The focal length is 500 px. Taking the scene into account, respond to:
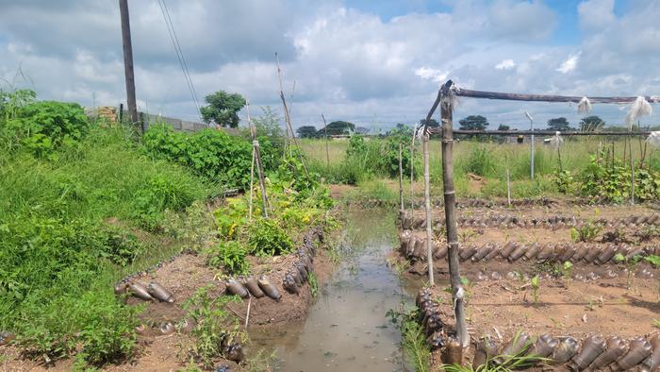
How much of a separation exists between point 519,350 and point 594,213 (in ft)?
21.4

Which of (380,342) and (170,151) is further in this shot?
(170,151)

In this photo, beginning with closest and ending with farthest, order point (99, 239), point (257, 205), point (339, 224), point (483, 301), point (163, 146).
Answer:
point (483, 301)
point (99, 239)
point (257, 205)
point (339, 224)
point (163, 146)

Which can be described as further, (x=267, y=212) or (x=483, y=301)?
(x=267, y=212)

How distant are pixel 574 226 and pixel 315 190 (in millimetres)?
4401

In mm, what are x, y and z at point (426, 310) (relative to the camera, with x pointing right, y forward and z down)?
(851, 4406, 1092)

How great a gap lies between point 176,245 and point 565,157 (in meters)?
11.7

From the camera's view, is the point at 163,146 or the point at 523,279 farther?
the point at 163,146

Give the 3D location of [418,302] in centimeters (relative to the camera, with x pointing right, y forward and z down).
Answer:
(84, 477, 111)

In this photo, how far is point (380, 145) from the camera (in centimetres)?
1647

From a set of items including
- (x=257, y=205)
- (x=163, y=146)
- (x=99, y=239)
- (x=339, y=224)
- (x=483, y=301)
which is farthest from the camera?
(x=163, y=146)

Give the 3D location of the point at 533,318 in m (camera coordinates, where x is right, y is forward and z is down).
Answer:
(1.64, 4.05, 1.07)

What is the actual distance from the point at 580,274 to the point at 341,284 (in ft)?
8.97

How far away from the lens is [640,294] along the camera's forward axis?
15.1ft

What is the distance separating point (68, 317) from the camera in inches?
149

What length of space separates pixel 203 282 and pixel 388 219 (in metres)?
6.02

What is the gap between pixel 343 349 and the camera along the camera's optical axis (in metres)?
4.42

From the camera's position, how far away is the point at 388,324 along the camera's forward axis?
497 cm

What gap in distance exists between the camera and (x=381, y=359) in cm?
421

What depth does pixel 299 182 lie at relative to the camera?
30.9 feet

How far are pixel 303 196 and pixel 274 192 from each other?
129cm

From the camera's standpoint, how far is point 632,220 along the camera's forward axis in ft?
26.6

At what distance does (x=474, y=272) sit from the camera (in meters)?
6.11
